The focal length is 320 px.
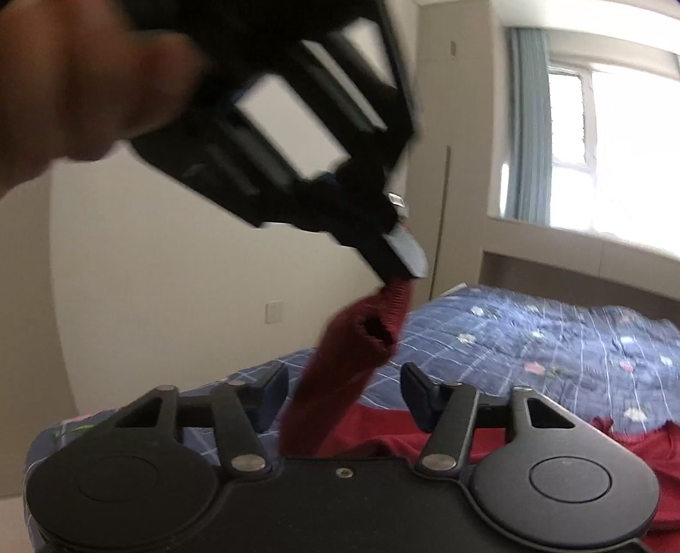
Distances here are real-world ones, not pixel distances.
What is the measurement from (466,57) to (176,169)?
2.192m

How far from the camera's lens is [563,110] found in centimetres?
178.0

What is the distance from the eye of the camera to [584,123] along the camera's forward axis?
1.694 metres

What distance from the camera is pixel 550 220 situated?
180.6 cm

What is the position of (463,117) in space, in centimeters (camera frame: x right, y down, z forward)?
(74.0, -97.2, 169.5)

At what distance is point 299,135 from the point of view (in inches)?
50.96

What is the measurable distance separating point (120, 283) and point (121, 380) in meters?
0.339

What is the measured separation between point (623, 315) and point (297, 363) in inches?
45.58

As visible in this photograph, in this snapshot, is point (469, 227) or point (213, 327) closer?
point (213, 327)

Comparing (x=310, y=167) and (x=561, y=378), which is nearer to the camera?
(x=561, y=378)

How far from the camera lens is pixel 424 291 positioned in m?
1.960

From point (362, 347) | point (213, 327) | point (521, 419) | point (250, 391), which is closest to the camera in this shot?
point (521, 419)

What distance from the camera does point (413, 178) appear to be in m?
1.952

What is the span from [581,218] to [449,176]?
0.998 meters

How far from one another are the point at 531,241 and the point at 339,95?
179.4cm

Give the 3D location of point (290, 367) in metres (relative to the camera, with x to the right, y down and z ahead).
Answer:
(-0.070, 0.127, 0.438)

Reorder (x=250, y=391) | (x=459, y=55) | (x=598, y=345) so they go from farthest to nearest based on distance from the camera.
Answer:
1. (x=459, y=55)
2. (x=598, y=345)
3. (x=250, y=391)

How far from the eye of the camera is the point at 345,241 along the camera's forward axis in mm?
128

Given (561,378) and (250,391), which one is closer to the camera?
(250,391)

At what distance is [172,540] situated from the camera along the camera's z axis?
0.102 ft

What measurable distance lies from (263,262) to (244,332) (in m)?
0.297

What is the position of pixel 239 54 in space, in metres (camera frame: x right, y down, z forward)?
(-0.036, -0.079, 0.091)

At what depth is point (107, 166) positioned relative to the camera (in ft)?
2.486
